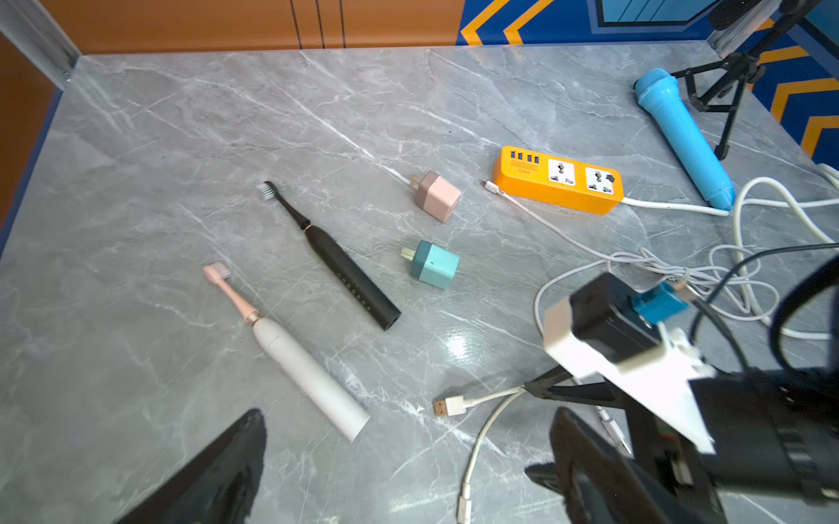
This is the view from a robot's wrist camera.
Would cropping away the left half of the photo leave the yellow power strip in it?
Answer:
Yes.
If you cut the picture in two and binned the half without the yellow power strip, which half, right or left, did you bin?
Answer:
Left.
